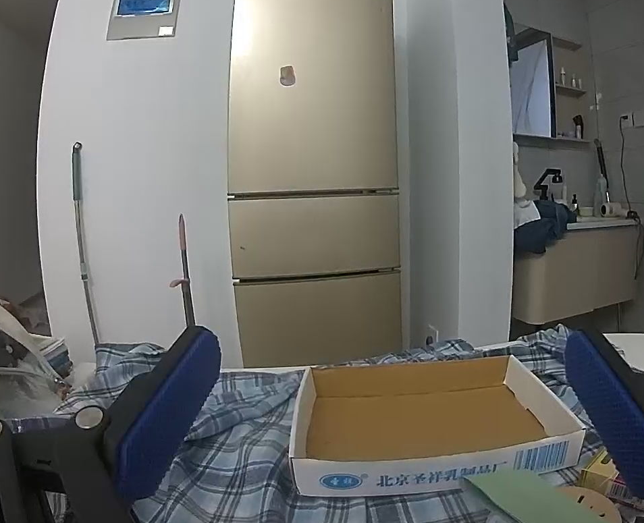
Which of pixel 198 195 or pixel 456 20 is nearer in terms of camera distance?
pixel 456 20

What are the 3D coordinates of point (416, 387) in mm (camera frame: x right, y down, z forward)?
(102, 146, 450)

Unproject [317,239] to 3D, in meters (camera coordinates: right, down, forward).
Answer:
(-0.013, -0.064, 1.248)

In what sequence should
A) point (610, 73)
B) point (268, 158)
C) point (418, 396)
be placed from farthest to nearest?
point (610, 73) > point (268, 158) > point (418, 396)

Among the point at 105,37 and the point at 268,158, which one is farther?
the point at 105,37

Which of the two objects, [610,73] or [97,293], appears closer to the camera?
[97,293]

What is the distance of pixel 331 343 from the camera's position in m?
1.304

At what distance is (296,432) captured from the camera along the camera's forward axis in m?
0.325

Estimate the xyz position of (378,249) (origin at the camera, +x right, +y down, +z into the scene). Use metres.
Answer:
(0.175, -0.037, 1.285)

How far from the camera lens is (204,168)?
1626mm

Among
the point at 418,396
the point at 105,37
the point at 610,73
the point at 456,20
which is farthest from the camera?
the point at 610,73

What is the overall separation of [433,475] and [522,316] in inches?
59.43

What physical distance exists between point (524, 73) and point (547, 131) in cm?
36.8

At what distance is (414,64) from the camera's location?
5.404 ft

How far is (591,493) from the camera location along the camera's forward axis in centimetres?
22.3

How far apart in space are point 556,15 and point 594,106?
58.9cm

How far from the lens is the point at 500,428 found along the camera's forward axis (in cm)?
36.7

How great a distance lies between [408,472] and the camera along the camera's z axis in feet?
0.926

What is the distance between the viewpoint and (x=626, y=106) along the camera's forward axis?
66.59 inches

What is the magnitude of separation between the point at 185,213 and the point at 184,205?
3.3 centimetres

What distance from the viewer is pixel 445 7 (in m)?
1.334

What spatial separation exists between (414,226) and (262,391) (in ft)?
4.703

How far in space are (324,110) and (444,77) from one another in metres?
0.565
